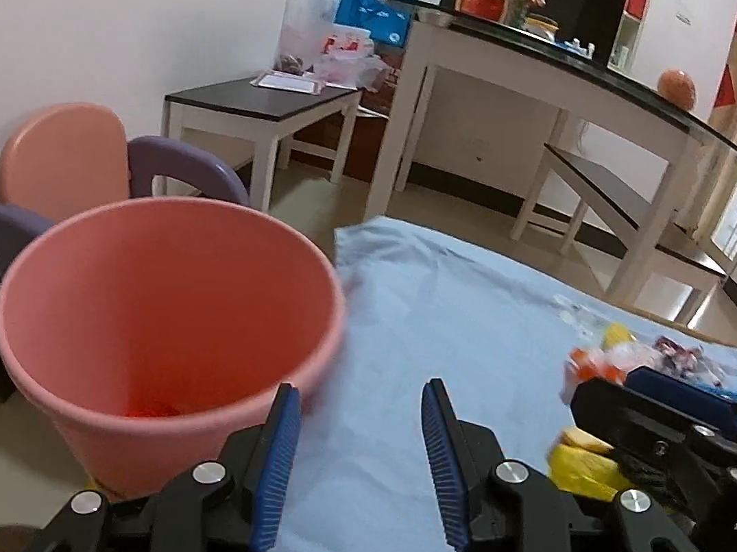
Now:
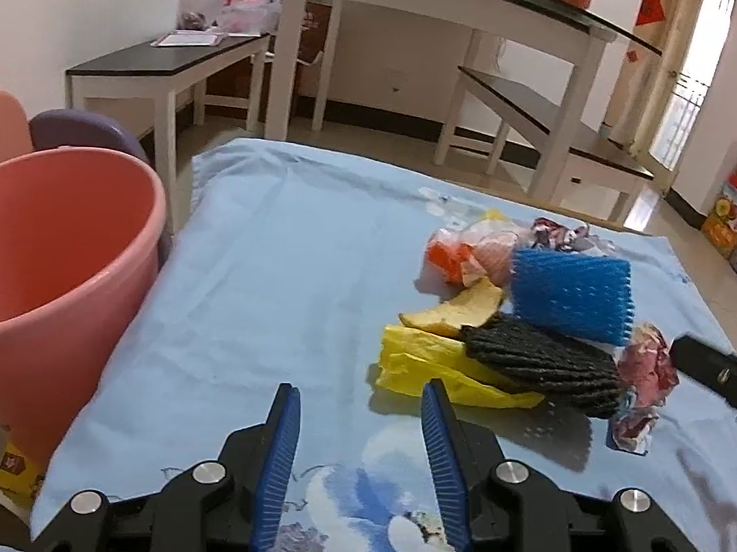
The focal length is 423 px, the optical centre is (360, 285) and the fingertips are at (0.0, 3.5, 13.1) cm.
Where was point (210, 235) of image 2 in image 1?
[380, 331]
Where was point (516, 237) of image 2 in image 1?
[653, 362]
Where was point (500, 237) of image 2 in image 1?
[642, 362]
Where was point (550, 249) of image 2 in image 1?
[677, 374]
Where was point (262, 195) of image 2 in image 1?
[416, 288]
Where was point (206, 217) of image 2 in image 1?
[373, 310]
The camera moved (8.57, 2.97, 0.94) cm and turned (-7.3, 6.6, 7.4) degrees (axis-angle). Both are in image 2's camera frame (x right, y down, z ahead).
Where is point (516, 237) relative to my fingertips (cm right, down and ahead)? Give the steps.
Same point in image 1: (653, 362)
Lens distortion: too large to triangulate
Depth ≈ 28.1 cm
Right of the camera ≈ 11.0 cm
Down from the camera ≈ -3.4 cm
From the fingertips = (right, down, depth) − fingertips = (11.0, -3.4, 28.1) − (0.0, 3.5, 13.1) = (11.0, -6.9, 15.0) cm
Between the fingers? no
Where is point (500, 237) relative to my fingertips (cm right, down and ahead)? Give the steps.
Same point in image 1: (642, 362)
Lens distortion: too large to triangulate
Depth ≈ 28.1 cm
Right of the camera ≈ 9.8 cm
Down from the camera ≈ -3.3 cm
From the fingertips = (right, down, depth) − fingertips = (9.8, -3.3, 28.1) − (0.0, 3.5, 13.1) = (9.8, -6.8, 15.0) cm
Between the fingers? no
